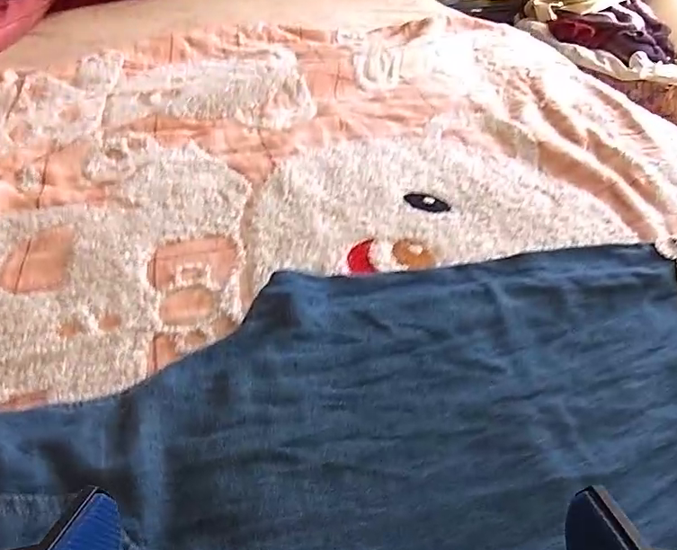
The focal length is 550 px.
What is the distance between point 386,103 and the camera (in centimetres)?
47.8

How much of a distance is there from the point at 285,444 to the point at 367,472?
0.103 feet

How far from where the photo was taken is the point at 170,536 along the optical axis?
161 mm

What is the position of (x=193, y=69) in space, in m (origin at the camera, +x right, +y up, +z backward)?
(-0.145, 0.212, -0.527)

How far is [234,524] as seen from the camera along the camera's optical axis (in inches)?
6.64

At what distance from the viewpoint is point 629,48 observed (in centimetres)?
133.0

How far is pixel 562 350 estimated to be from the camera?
24.3cm

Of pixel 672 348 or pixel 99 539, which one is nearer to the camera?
pixel 99 539

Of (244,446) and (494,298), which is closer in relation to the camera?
(244,446)

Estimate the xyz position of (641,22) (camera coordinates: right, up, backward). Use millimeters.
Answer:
(887, 782, -1354)

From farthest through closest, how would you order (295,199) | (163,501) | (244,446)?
(295,199), (244,446), (163,501)

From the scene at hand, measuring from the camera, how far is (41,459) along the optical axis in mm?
170

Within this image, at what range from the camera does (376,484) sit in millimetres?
187

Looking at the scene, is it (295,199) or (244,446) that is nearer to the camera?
(244,446)

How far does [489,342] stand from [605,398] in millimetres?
60

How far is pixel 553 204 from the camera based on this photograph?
1.197 ft

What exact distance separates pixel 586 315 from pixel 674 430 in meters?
0.074

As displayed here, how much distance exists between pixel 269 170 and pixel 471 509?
258mm

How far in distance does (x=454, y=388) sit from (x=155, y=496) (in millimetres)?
124

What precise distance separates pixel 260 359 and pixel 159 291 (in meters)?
0.080

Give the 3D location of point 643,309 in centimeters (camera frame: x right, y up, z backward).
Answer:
(16.3, -1.5, -26.6)

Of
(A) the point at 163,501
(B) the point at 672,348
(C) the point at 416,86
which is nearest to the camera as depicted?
(A) the point at 163,501

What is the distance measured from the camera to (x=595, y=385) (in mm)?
228
